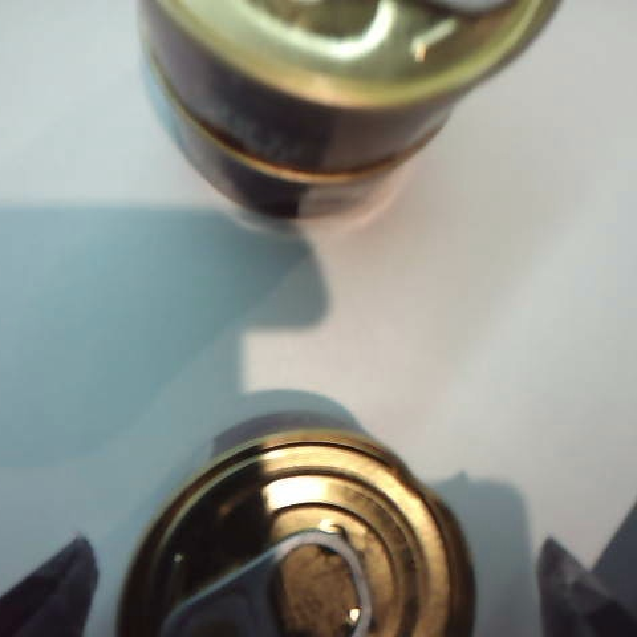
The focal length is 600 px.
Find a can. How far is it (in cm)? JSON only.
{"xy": [307, 534], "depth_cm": 9.4}
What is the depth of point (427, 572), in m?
0.097
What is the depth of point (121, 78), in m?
0.127
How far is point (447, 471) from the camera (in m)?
0.138
